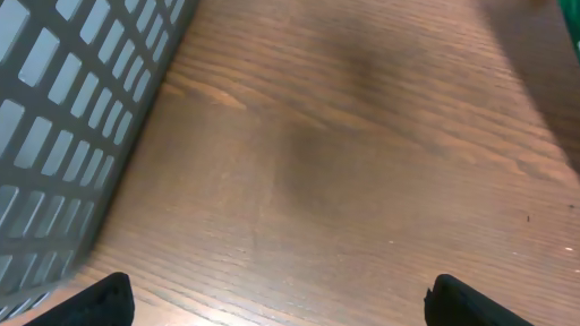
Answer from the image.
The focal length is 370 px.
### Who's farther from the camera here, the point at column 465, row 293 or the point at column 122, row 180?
the point at column 122, row 180

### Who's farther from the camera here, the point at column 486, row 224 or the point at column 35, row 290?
the point at column 486, row 224

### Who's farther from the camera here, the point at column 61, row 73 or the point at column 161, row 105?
the point at column 161, row 105

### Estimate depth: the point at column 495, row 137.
around 12.9 inches

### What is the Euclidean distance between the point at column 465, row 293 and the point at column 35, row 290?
around 10.2 inches

